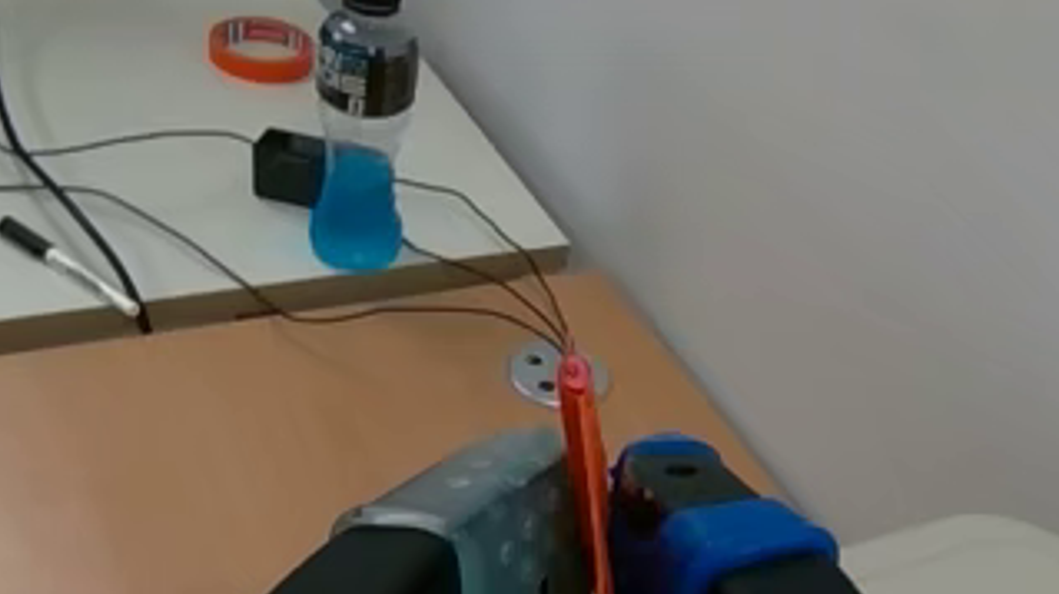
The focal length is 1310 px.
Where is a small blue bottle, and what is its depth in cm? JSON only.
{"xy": [363, 48], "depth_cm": 88.4}
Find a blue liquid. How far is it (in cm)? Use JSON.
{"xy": [356, 230], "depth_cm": 99.6}
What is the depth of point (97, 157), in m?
1.02
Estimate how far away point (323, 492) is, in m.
0.84
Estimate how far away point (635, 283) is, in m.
1.05
